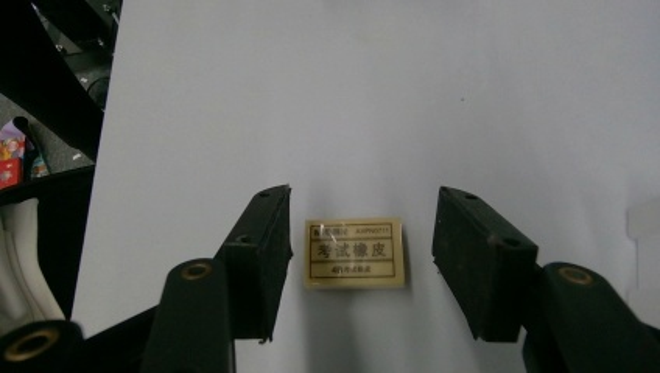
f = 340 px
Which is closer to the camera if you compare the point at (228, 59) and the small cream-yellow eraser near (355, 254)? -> Closer: the small cream-yellow eraser near (355, 254)
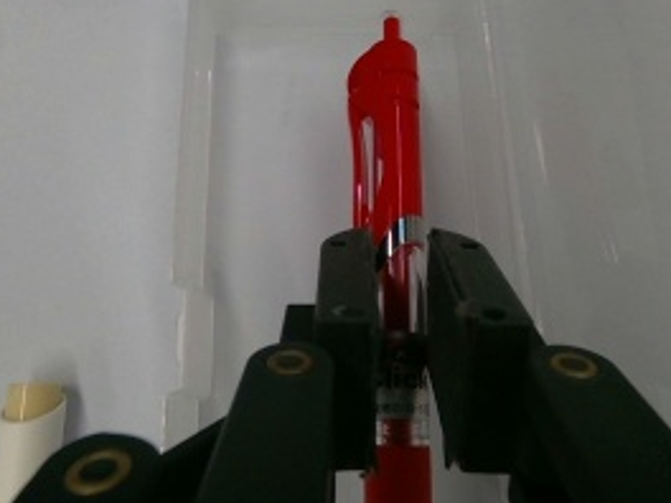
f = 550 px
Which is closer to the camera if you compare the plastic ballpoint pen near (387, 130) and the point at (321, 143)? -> Closer: the plastic ballpoint pen near (387, 130)
